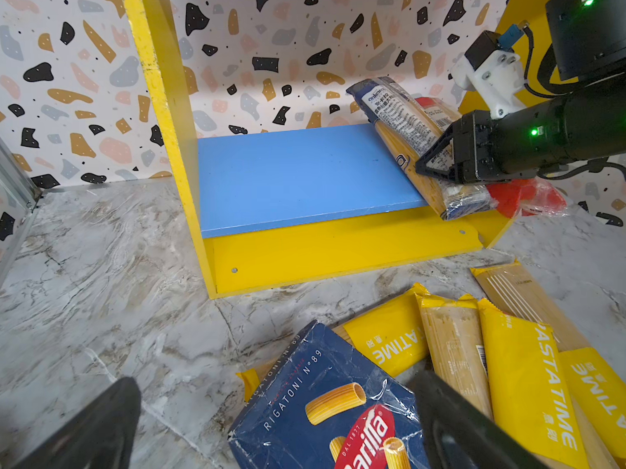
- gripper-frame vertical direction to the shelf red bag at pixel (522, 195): Down.
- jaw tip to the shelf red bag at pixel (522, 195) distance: 40.0 cm.
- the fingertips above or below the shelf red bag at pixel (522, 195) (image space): Below.
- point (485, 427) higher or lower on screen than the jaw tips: Lower.
